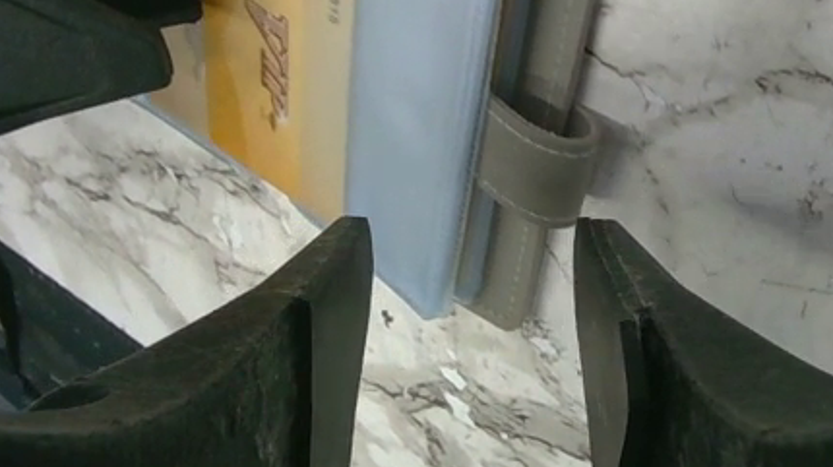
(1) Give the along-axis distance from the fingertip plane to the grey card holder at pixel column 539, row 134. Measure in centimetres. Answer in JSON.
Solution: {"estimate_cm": 2.2}
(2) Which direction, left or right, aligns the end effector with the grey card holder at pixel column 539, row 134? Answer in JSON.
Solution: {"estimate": "right"}
